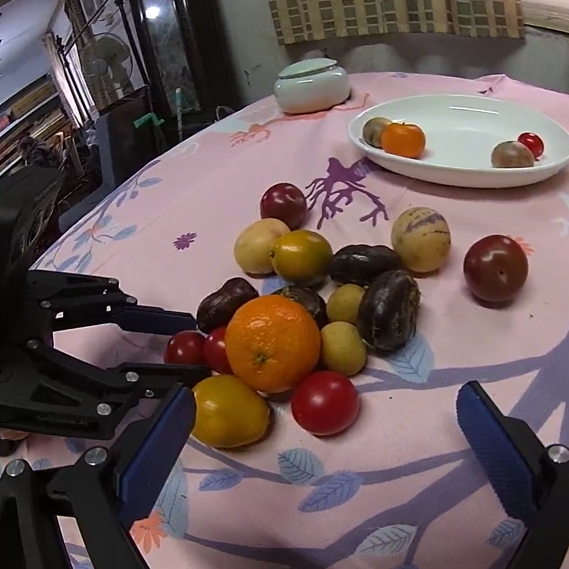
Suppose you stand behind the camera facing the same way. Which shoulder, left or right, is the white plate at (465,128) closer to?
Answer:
right
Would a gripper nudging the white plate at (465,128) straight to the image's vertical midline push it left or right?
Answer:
left
